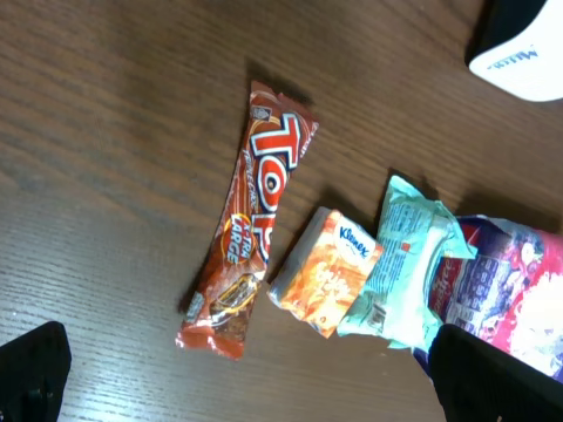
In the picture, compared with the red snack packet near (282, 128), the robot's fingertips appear lower.
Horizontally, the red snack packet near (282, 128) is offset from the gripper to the right.
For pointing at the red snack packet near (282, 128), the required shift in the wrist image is up.
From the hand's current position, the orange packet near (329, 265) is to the right.
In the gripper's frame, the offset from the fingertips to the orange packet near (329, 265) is 5.3 cm right, 6.7 cm down and 13.4 cm forward.
